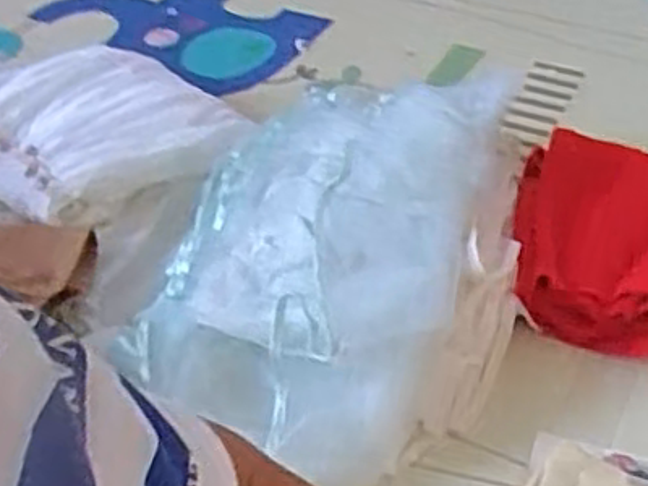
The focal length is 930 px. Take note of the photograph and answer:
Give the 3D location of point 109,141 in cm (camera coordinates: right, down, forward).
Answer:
(-17.6, -8.9, 87.5)

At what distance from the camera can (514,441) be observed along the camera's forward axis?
0.665 metres

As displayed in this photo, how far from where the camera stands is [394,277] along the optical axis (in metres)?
0.678

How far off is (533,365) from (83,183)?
410mm

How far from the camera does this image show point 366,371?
658 millimetres

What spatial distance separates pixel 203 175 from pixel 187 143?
49mm

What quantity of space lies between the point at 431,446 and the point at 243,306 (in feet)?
0.548

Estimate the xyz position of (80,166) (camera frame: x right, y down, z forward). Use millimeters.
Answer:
(-196, -66, 863)

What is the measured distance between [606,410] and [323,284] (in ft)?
0.753

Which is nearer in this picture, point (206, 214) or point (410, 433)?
point (410, 433)

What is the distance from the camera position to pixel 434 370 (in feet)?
2.231

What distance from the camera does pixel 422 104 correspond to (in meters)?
0.804

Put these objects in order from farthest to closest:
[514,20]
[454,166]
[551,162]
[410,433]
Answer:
[514,20] → [551,162] → [454,166] → [410,433]

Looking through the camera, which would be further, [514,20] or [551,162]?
[514,20]

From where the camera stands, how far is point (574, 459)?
579 mm

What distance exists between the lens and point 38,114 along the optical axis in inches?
35.18

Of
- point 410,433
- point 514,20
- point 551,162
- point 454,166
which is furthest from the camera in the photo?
point 514,20

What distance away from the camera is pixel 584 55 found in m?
1.034

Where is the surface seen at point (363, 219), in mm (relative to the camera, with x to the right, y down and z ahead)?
(32, -18, 720)

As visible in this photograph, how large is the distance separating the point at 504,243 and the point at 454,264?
67 millimetres

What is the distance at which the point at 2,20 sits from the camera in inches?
46.21

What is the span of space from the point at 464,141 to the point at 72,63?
0.419 m

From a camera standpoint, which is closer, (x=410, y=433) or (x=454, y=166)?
(x=410, y=433)
